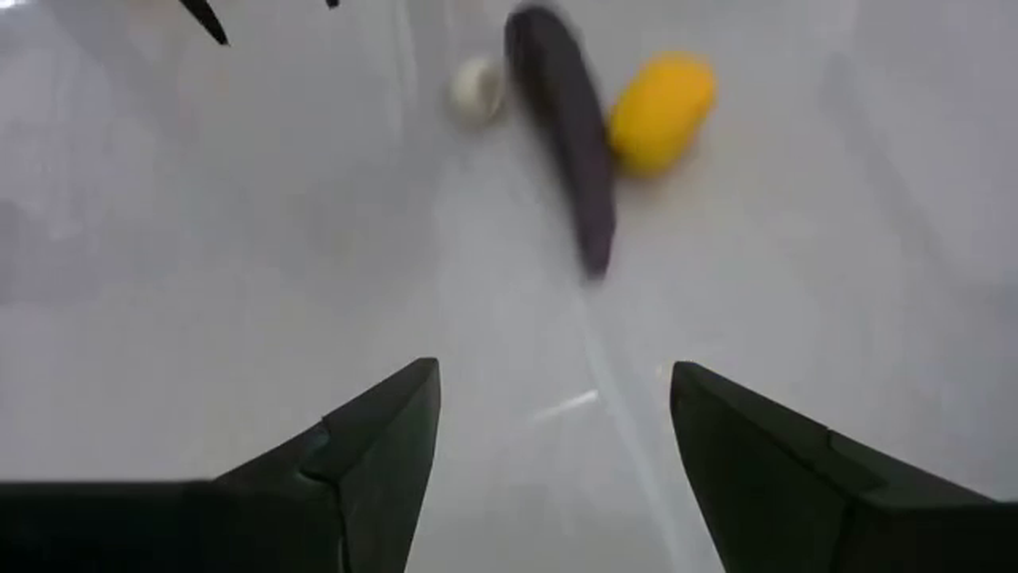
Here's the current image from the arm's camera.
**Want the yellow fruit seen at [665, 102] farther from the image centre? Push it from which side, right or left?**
left

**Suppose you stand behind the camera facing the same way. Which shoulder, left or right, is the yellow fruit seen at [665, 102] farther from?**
left

